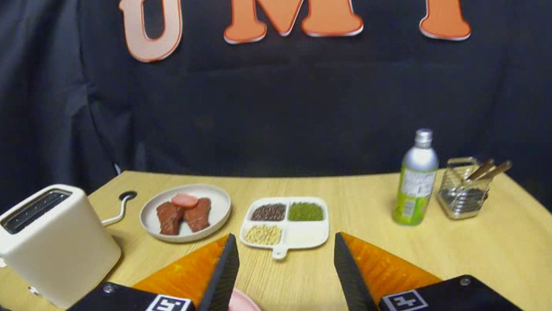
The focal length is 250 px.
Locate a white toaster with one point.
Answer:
(53, 245)

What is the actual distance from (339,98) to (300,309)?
55.4 centimetres

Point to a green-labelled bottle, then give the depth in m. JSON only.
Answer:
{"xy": [416, 178], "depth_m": 0.358}

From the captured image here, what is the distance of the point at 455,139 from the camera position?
23.61 inches

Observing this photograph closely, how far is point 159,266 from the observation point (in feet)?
1.225

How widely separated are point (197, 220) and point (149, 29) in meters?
0.700

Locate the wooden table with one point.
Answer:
[502, 249]

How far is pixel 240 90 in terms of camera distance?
2.282 feet

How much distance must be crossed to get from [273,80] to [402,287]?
2.124ft

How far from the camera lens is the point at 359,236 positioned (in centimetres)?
41.0

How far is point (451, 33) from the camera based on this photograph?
47.4 cm

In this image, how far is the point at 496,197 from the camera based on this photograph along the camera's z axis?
392mm

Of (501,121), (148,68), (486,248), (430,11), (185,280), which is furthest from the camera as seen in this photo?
(148,68)

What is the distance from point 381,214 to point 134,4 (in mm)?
1032

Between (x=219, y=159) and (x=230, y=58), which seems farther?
(x=219, y=159)

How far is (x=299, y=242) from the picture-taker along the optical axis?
0.408 m

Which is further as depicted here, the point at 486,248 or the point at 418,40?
the point at 418,40

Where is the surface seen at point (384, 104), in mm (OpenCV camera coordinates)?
(282, -150, 611)

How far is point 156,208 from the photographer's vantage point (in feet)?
1.697

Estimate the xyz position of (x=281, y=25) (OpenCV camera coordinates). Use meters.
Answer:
(0.011, -0.382, 0.578)
